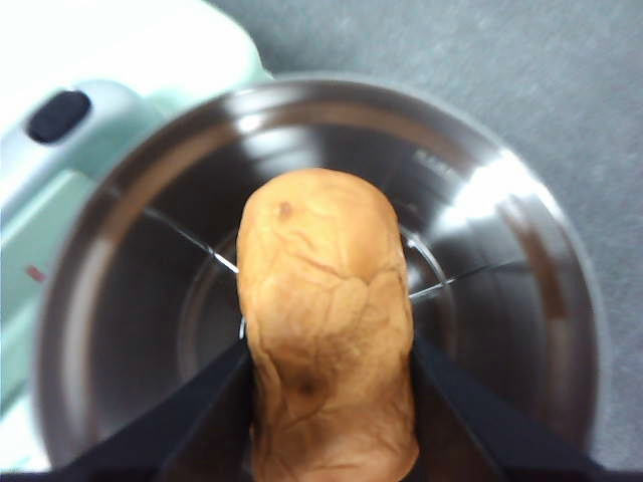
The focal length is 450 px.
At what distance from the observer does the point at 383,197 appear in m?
0.127

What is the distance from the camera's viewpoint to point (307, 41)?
314mm

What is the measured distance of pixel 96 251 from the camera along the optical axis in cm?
13.3

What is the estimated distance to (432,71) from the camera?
310mm

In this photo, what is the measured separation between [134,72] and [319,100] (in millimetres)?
99

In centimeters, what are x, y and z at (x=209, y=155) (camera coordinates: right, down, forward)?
(-3.9, -2.8, 14.8)

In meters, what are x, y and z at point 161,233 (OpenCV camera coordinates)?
(-0.056, -0.002, 0.150)

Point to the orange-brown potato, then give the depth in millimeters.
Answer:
[327,322], 104 millimeters

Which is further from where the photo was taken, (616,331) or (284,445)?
(616,331)

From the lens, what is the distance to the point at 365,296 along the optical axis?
0.108 metres

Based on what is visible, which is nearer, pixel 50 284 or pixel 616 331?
pixel 50 284

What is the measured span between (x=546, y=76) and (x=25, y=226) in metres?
0.316

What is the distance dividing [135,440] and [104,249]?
7.6cm

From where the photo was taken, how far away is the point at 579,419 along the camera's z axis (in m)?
0.123

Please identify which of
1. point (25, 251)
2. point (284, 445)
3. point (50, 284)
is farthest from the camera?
point (25, 251)

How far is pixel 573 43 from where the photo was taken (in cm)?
31.9

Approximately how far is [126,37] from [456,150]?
0.509 feet

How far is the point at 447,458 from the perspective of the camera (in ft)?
0.289
